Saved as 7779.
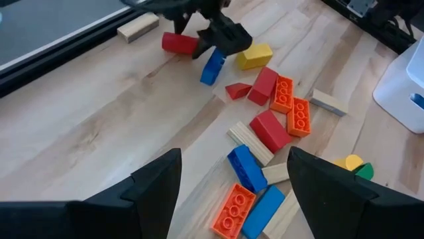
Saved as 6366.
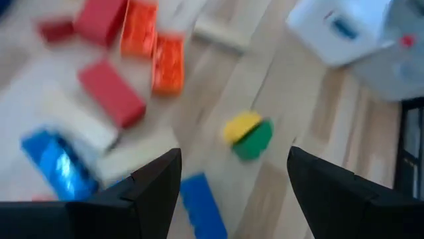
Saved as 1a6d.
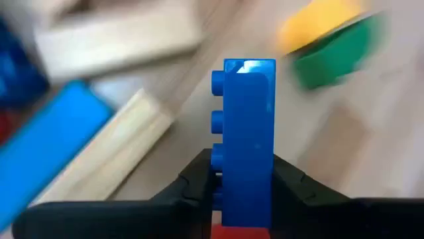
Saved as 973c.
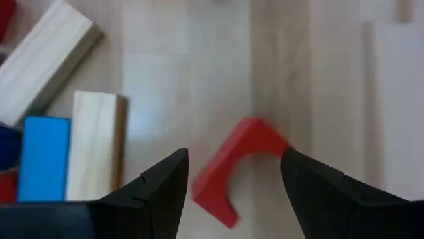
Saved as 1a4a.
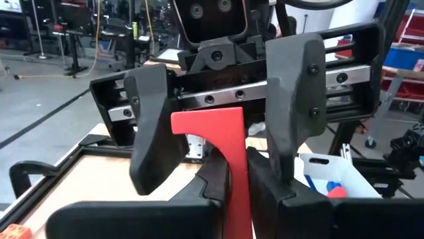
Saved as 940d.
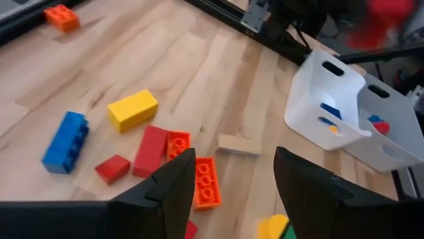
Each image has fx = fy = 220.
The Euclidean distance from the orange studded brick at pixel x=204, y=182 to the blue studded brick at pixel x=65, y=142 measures 16.9 cm.
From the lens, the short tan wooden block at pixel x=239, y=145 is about 33.8 cm away.
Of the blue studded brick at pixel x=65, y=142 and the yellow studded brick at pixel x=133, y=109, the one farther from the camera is the yellow studded brick.
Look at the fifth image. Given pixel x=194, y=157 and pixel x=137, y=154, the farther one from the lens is pixel x=194, y=157.
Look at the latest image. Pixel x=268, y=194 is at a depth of 32.9 cm.
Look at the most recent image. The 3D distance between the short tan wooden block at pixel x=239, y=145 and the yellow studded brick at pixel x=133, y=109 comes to 16.4 cm.
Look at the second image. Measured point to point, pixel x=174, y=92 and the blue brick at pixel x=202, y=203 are 11.8 cm apart.
